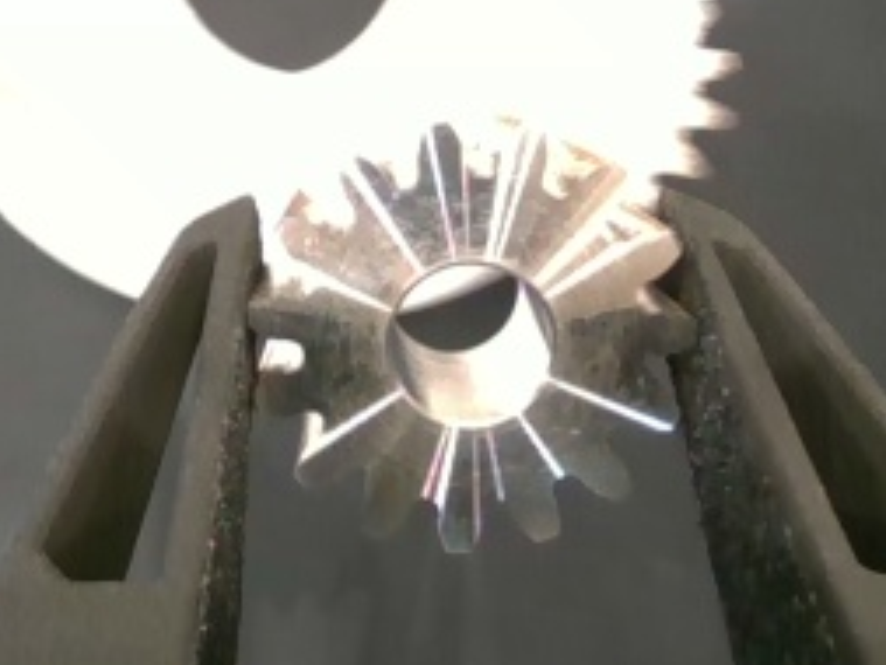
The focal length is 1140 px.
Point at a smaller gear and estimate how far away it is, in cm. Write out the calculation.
Location: (421, 390)
Edge pixels: (444, 126), (497, 500)
Apparent size = √((497 - 444)² + (500 - 126)²) = 378 px
Actual size ≈ 3.7 cm
Distance from the camera = focal length × actual size / apparent size = 1140 × 3.7 / 378 = 11.2 cm
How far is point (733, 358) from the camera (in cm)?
9.4
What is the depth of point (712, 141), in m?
0.202
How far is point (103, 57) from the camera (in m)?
0.205
